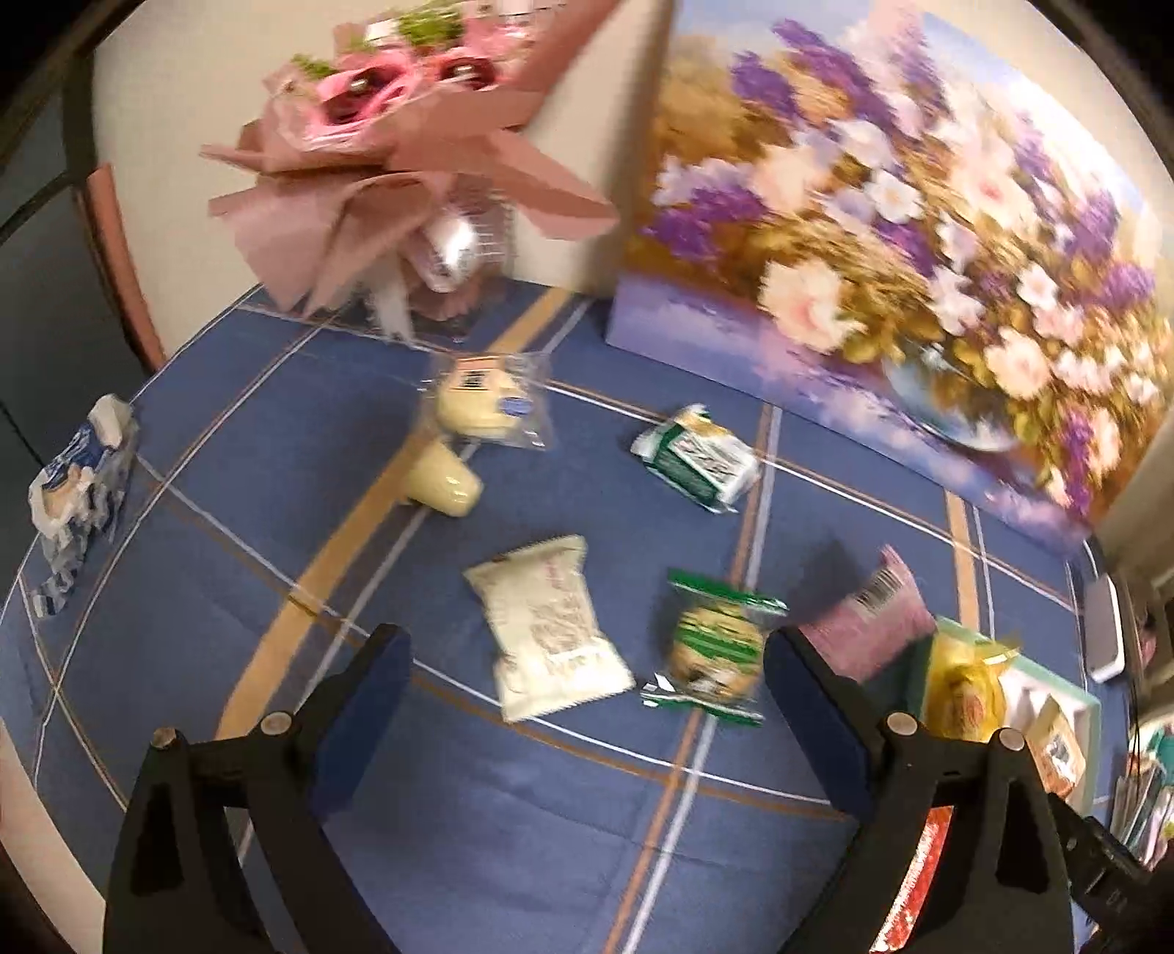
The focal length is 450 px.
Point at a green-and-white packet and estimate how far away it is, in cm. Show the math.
Position in the image: (698, 459)
Edge pixels: (660, 424), (743, 495)
Apparent size = √((743 − 660)² + (495 − 424)²) = 109 px
Real size ≈ 7.1 cm
Distance = focal length × real size ÷ apparent size = 450 × 7.1 ÷ 109 = 29.3 cm
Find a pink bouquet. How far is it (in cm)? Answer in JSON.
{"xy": [381, 146], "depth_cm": 17.2}
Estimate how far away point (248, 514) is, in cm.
25.1
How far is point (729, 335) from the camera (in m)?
0.337
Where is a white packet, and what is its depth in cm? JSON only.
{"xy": [549, 627], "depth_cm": 21.7}
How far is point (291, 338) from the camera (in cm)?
36.8
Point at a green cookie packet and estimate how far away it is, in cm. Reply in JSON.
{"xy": [715, 649], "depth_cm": 21.3}
